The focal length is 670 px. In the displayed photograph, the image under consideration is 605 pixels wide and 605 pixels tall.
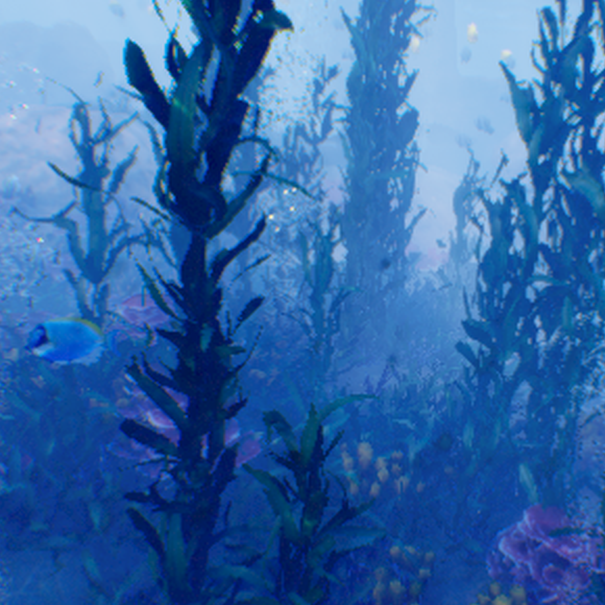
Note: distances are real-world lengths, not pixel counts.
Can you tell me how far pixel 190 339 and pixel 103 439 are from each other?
4.13m

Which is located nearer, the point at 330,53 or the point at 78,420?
the point at 78,420

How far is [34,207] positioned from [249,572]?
13945mm

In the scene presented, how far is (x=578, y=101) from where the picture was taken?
6.74 meters

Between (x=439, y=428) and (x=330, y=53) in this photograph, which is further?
(x=330, y=53)

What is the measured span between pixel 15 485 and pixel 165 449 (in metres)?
3.25

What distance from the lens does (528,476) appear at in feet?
24.7

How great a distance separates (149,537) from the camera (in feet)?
16.5

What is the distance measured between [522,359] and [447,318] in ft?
18.4

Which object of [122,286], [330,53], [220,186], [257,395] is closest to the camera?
[220,186]

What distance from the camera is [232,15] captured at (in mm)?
3869

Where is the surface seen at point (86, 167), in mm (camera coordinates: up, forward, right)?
(1433, 8008, -2251)

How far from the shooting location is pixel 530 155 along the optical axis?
22.8ft

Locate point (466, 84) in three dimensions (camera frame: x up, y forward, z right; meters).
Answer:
(12.47, 38.22, 9.66)

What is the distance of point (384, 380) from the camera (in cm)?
1125

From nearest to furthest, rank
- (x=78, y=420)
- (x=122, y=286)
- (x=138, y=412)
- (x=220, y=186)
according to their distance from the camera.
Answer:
1. (x=220, y=186)
2. (x=78, y=420)
3. (x=138, y=412)
4. (x=122, y=286)

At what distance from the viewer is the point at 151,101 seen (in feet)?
13.1

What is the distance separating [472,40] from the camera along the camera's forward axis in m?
24.3

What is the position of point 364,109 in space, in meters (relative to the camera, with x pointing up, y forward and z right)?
(2.84, 10.13, 1.00)

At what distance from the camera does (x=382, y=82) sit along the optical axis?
10194mm

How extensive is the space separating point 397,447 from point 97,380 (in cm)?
383

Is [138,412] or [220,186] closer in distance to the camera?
[220,186]

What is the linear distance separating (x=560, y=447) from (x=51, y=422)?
5723 millimetres
